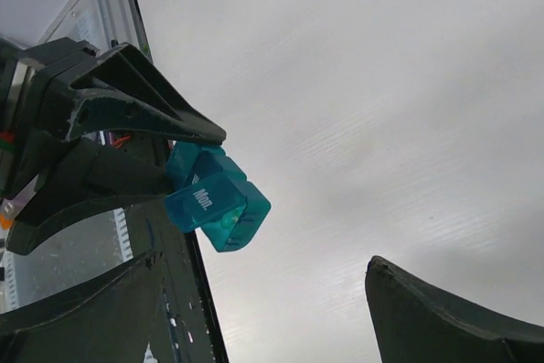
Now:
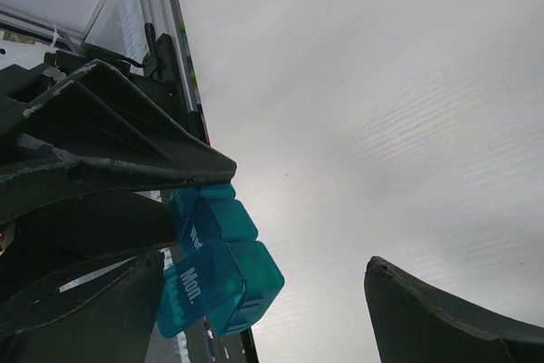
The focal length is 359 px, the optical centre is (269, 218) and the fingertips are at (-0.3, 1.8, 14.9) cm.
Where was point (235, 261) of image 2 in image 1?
[235, 186]
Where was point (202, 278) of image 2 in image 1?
[212, 194]
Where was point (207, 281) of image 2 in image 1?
[216, 196]
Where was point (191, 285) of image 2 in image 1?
[203, 199]
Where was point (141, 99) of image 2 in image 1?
[159, 74]
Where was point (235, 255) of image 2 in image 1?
[235, 183]
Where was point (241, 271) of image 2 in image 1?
[241, 192]
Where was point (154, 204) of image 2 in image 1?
[154, 168]
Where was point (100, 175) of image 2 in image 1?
[141, 116]
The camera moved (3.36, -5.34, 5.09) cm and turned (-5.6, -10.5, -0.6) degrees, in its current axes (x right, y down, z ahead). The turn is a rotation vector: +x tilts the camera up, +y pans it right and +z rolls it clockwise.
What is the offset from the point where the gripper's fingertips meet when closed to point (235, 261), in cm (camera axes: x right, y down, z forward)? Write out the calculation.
Same point in image 1: (235, 186)
Lens distortion: small
With the camera's turn undone = (235, 186) rotated by (5.6, 10.5, 0.6) degrees = (302, 150)
Parallax in y = 150 - 261 = -111 px
Pixels from centre = 150 - 218 = -68 px
Depth = (focal length * move down - pixels from centre * move ahead) / parallax = (359 * (-5.34) - (-68) * 5.09) / (-111) = (-1917.06 - (-346.12)) / (-111) = -1570.94 / (-111) = 14.2 cm
Right of the camera = (x - centre x) * depth / focal length = (235 - 269) * 14.2 / 359 = -1.3 cm
Down from the camera = (y - centre y) * depth / focal length = (261 - 218) * 14.2 / 359 = 1.7 cm
Offset = (right, down, depth) - fingertips = (-1.3, 1.7, 14.2) - (-0.3, 1.8, 14.9) = (-1.0, -0.1, -0.7) cm
Is that point where the fingertips would close? yes
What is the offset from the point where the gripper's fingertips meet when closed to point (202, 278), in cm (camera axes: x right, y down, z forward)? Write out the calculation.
Same point in image 1: (212, 194)
Lens distortion: small
With the camera's turn undone = (212, 194) rotated by (5.6, 10.5, 0.6) degrees = (278, 159)
Parallax in y = 159 - 278 = -119 px
Pixels from centre = 159 - 218 = -59 px
Depth = (focal length * move down - pixels from centre * move ahead) / parallax = (359 * (-5.34) - (-59) * 5.09) / (-119) = (-1917.06 - (-300.31)) / (-119) = -1616.75 / (-119) = 13.6 cm
Right of the camera = (x - centre x) * depth / focal length = (202 - 269) * 13.6 / 359 = -2.5 cm
Down from the camera = (y - centre y) * depth / focal length = (278 - 218) * 13.6 / 359 = 2.3 cm
Offset = (right, down, depth) - fingertips = (-2.5, 2.3, 13.6) - (-0.3, 1.8, 14.9) = (-2.2, 0.5, -1.3) cm
Is that point where the fingertips would close? maybe
